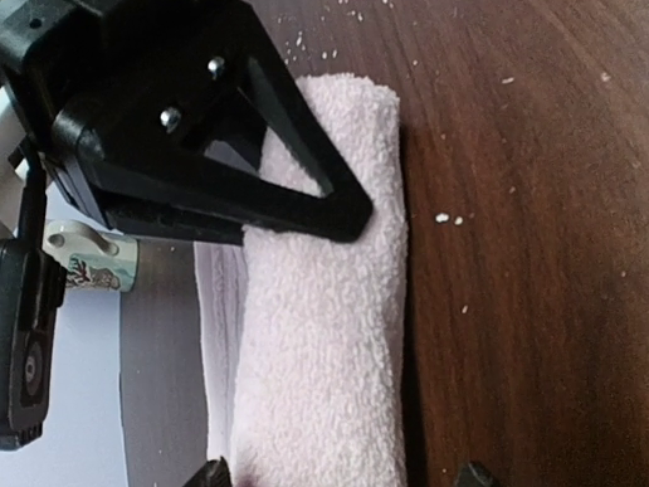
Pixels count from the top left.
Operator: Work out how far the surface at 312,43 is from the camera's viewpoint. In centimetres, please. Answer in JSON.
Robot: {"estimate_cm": 23.1}
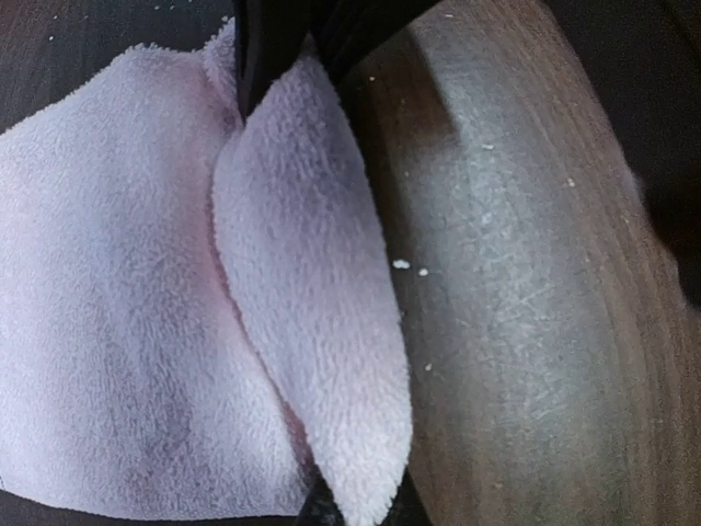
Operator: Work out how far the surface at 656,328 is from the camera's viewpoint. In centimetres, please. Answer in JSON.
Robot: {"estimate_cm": 10.8}
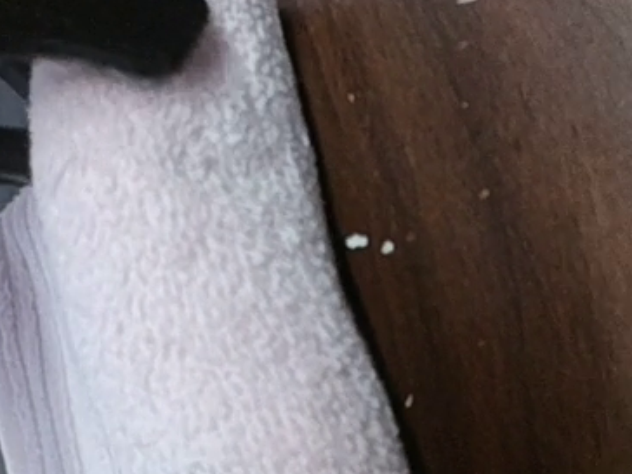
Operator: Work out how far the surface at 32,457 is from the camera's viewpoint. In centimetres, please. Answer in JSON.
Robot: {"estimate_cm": 19.0}
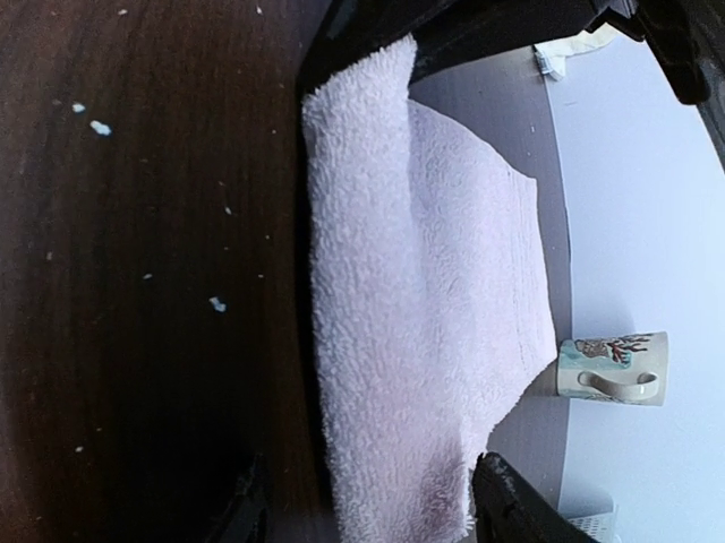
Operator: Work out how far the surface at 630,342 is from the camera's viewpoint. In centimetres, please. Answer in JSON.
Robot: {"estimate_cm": 37.5}
